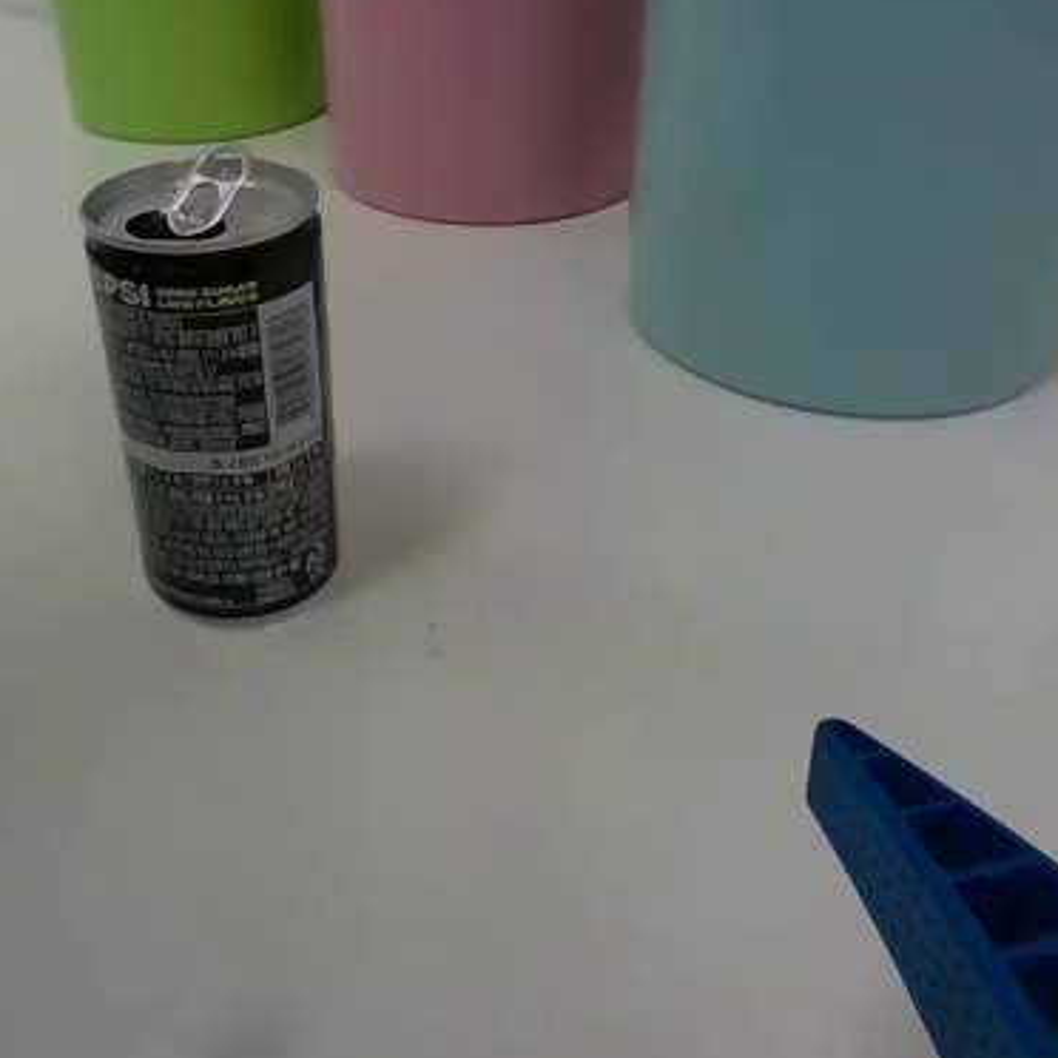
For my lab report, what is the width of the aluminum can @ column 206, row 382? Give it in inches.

roughly 1.9 inches

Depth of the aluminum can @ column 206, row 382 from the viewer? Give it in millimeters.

242 millimeters.

